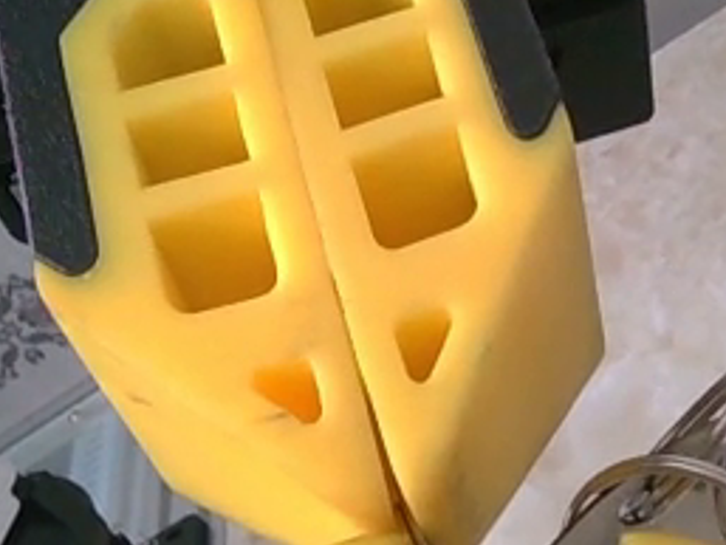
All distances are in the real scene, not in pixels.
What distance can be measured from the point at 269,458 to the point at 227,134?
3.3 centimetres

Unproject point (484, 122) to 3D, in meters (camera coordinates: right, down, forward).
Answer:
(0.011, -0.014, 0.104)

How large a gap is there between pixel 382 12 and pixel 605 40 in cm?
5.5

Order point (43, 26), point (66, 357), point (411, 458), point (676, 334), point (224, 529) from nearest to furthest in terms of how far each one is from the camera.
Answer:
point (411, 458) < point (43, 26) < point (676, 334) < point (224, 529) < point (66, 357)

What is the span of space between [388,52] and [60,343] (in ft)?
2.615

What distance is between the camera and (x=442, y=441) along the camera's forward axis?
3.72 inches

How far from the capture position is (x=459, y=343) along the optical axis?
0.318 ft

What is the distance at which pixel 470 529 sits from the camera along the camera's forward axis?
0.333 ft

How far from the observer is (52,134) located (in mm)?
111

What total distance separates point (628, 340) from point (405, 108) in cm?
48.3

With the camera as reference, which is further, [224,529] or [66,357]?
[66,357]

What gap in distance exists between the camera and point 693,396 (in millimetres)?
515

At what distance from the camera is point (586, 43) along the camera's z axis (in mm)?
160

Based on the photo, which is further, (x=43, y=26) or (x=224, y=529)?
(x=224, y=529)

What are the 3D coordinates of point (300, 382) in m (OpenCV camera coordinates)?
(-0.005, 0.009, 0.100)

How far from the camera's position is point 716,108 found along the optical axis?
0.646 meters

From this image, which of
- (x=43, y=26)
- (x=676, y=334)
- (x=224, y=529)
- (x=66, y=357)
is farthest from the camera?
(x=66, y=357)

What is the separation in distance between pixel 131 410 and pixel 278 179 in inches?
0.99

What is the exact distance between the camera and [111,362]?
10.3cm

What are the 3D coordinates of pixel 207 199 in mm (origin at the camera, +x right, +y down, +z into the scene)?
(-14, -7, 105)

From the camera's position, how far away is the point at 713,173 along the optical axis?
2.005 ft
